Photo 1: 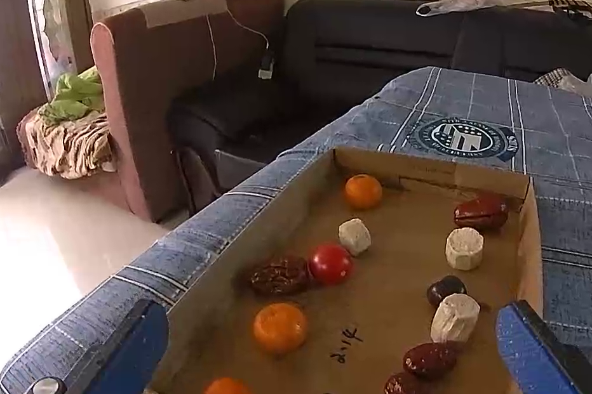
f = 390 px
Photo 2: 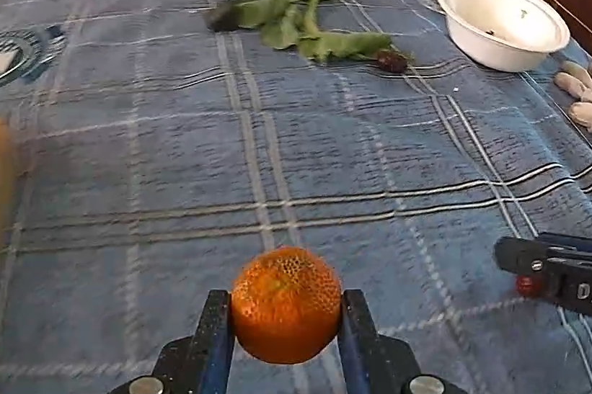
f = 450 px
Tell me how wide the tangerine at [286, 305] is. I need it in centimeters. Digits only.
2.8

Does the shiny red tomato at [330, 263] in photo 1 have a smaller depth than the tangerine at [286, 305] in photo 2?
No

